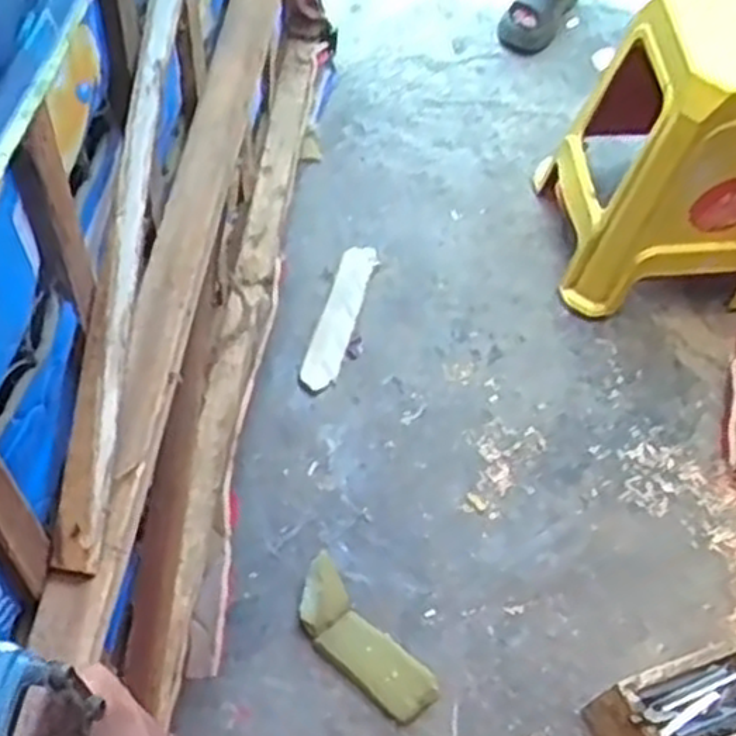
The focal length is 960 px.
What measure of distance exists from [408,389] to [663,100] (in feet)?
1.898

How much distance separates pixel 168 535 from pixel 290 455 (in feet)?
1.358

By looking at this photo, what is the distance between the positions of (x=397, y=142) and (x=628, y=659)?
1036 millimetres

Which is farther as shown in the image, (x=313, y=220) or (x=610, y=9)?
(x=610, y=9)

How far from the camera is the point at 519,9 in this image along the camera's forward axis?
6.609 feet

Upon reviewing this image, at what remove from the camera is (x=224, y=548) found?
4.297ft

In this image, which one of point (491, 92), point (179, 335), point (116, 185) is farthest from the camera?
point (491, 92)

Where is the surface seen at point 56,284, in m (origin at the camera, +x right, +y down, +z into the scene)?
(-0.269, -0.071, 0.823)

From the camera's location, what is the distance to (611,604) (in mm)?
1556

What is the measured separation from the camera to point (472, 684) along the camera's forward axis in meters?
1.433

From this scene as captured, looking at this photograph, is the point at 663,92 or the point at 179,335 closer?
the point at 179,335

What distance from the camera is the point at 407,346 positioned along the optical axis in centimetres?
173.0

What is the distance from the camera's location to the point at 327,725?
137.7cm

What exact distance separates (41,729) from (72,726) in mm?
18

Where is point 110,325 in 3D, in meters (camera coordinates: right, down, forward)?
(-0.243, -0.039, 0.896)

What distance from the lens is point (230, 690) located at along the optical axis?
1376mm

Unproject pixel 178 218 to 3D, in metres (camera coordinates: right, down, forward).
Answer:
(-0.225, -0.174, 1.145)

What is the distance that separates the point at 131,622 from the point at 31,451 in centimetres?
46.4

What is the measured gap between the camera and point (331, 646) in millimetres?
1416

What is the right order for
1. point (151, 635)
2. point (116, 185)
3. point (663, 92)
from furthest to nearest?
point (663, 92), point (151, 635), point (116, 185)

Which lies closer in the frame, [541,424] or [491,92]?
[541,424]

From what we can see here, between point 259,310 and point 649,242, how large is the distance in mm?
650

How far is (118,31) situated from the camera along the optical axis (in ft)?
3.008
